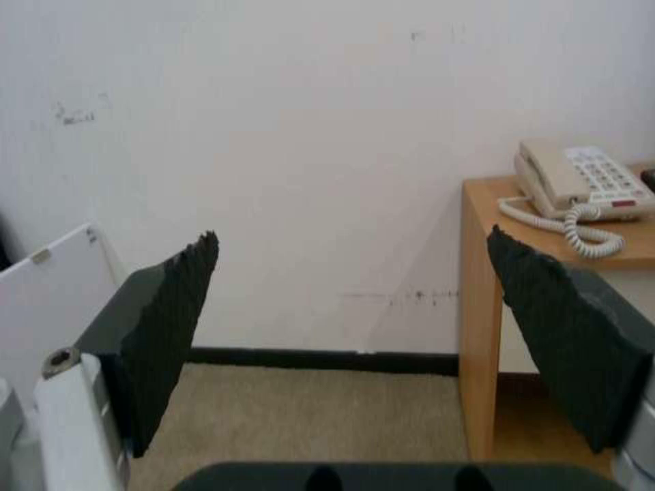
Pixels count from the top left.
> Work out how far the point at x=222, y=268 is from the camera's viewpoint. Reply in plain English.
The z-distance from the camera to the point at x=222, y=268 is 1028 millimeters.
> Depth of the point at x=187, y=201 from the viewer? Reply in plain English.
By my estimate, the point at x=187, y=201 is 978 millimeters from the camera.
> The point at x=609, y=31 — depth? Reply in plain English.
The image puts the point at x=609, y=31 at a depth of 648 millimeters.
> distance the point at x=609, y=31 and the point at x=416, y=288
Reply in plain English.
From the point at x=609, y=31 to the point at x=416, y=288 it is 572 millimeters.
